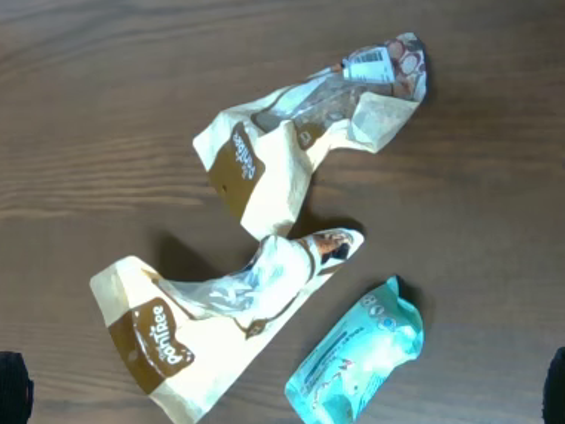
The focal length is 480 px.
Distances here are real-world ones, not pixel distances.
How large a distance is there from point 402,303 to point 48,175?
1.345ft

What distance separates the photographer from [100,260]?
48.4 cm

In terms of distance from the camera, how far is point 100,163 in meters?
0.51

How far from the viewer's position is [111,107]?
0.53 meters

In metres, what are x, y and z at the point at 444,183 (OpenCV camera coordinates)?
(0.130, -0.023, 0.395)

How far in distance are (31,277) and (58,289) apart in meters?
0.04

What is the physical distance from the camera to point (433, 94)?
1.363 feet

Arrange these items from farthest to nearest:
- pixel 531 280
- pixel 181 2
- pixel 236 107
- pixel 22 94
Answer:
pixel 22 94
pixel 181 2
pixel 236 107
pixel 531 280

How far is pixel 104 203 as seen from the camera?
1.635 feet

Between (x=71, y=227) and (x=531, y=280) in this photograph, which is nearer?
(x=531, y=280)

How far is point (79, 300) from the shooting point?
48.1 centimetres

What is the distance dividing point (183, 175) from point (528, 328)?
324mm

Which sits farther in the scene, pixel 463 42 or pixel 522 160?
pixel 463 42

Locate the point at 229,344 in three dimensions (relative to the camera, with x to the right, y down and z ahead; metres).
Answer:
(-0.044, 0.109, 0.394)

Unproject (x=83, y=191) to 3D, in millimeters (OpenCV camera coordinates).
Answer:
(-216, -22, 511)

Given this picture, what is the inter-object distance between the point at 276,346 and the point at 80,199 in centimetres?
26.9

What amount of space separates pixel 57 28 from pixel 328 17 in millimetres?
351

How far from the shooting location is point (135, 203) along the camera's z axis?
48.6 centimetres

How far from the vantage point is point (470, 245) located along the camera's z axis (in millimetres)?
378

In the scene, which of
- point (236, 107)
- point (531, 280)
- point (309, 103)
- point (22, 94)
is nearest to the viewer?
point (531, 280)

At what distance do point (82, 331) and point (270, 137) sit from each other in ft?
0.90

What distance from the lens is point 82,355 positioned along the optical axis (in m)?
0.47
